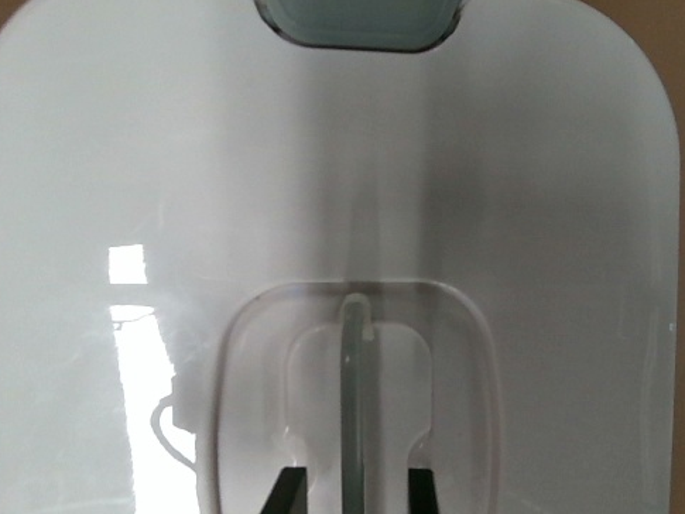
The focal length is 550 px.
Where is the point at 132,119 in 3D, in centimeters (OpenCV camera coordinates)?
(-6.7, -4.4, 18.5)

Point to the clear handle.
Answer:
(353, 415)

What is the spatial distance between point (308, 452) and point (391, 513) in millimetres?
37

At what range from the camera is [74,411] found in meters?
0.186

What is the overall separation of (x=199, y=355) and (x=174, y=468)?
3.8 centimetres

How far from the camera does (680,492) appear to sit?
326 mm

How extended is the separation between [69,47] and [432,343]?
15.0 cm

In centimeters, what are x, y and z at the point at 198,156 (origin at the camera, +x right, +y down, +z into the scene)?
(-4.7, -3.3, 18.8)

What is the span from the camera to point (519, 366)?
0.201 meters

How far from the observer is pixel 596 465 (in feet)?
0.675

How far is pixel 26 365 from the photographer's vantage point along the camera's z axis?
183mm

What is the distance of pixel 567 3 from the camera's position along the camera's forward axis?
18.9cm

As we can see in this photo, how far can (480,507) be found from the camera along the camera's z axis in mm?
192

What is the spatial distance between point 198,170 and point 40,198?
0.050 m

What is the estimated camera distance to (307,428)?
181mm
